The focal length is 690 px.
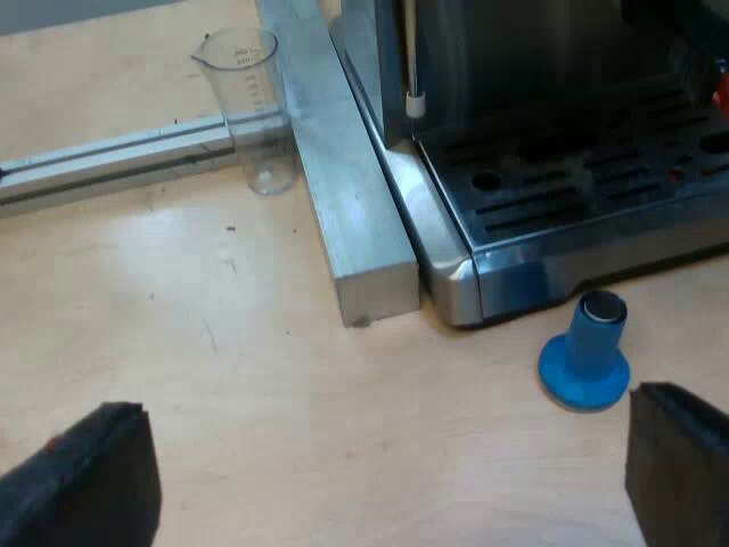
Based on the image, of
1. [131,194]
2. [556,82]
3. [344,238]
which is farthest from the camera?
[131,194]

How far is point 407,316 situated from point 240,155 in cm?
18.0

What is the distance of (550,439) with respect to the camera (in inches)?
15.33

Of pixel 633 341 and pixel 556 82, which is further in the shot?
pixel 556 82

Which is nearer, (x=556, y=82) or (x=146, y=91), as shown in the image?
(x=556, y=82)

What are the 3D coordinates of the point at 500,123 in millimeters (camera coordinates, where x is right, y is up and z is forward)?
(88, 115, 478)

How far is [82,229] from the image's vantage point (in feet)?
1.734

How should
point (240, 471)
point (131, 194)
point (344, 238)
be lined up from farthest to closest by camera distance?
point (131, 194)
point (344, 238)
point (240, 471)

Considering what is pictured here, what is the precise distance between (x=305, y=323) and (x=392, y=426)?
9.6cm

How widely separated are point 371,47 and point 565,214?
0.585 ft

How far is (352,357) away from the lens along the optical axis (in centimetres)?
43.4

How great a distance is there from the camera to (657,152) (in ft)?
1.468

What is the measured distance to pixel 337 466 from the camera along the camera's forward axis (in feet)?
1.276

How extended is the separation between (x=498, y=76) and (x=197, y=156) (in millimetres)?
241

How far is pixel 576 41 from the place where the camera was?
0.456 meters

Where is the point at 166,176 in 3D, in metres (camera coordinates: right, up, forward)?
(-0.164, 0.091, 0.552)

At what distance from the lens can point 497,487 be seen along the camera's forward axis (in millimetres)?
374

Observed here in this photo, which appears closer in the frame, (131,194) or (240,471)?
(240,471)

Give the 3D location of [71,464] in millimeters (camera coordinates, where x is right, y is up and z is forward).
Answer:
(-40, -23, 93)

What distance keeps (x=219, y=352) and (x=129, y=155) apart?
19.0cm

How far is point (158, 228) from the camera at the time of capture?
1.714 feet

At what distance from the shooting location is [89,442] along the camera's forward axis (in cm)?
9.8
